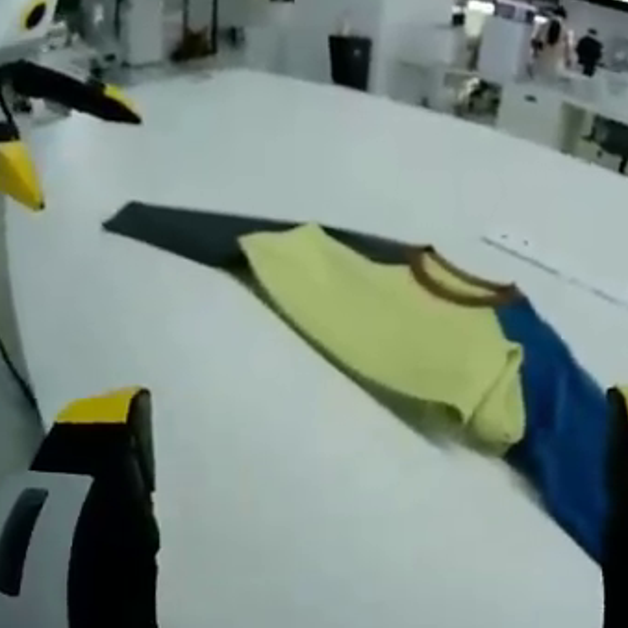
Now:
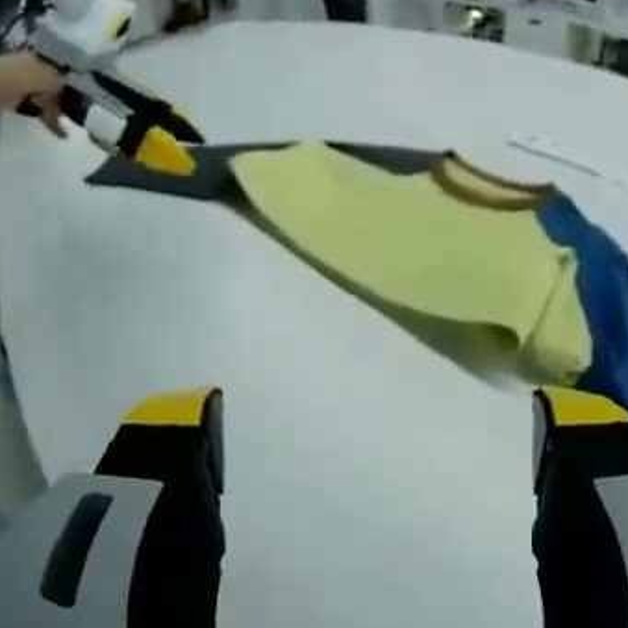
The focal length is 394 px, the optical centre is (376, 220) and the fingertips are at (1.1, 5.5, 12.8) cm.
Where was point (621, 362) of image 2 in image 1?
[545, 441]
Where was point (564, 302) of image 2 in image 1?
[506, 389]
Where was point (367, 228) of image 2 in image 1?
[351, 312]
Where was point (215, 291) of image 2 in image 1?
[222, 351]
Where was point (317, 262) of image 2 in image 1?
[307, 335]
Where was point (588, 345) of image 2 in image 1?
[521, 424]
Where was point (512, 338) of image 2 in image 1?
[458, 416]
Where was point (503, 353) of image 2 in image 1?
[451, 426]
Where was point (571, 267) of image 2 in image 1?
[517, 360]
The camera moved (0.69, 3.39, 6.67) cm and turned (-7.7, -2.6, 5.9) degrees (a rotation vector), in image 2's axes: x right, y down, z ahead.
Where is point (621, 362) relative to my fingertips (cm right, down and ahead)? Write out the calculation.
In image 1: (545, 441)
Lens distortion: too large to triangulate
Depth by eye: about 20.2 cm
Right of the camera: about 15.5 cm
Down from the camera: about 9.0 cm
Offset = (right, down, depth) - fingertips = (15.5, 9.0, 20.2) - (1.1, 5.5, 12.8) = (14.4, 3.5, 7.4) cm
Is that point where the fingertips would close? no
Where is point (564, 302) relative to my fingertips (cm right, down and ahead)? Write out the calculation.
In image 1: (506, 389)
Lens distortion: significant, but it mostly cancels in the depth
Corrected for the turn = (506, 389) rotated by (7.7, 2.6, -5.9) degrees = (533, 317)
Shift in x = 533 - 564 = -31 px
Pixels from centre = 533 - 376 = 157 px
Depth = (focal length * move right - pixels from centre * move ahead) / shift = (394 * 0.69 - 157 * 6.67) / (-31) = (271.86 - 1047.19) / (-31) = -775.33 / (-31) = 25.0 cm
Right of the camera: about 13.2 cm
Down from the camera: about 5.8 cm
Offset = (right, down, depth) - fingertips = (13.2, 5.8, 25.0) - (1.1, 5.5, 12.8) = (12.1, 0.3, 12.2) cm
Is that point where the fingertips would close? no
